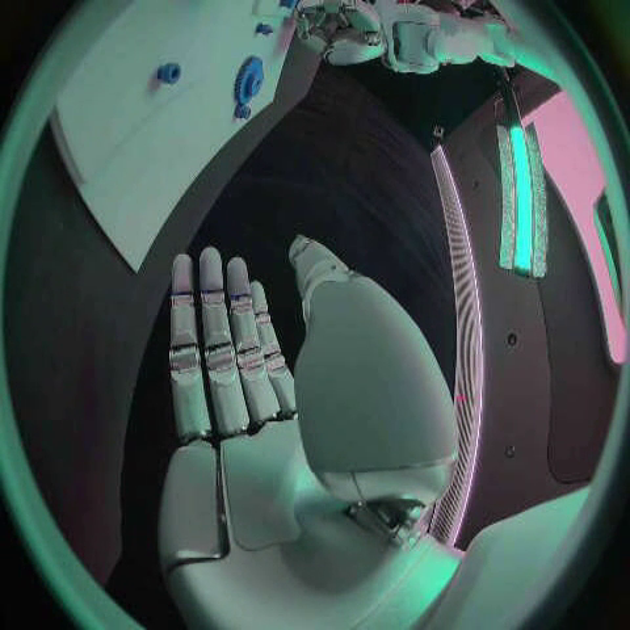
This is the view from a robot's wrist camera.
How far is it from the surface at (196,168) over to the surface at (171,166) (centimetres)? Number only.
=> 6.1
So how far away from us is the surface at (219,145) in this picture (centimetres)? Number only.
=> 20.9
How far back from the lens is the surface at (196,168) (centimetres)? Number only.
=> 18.6
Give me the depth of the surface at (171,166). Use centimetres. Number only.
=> 13.4
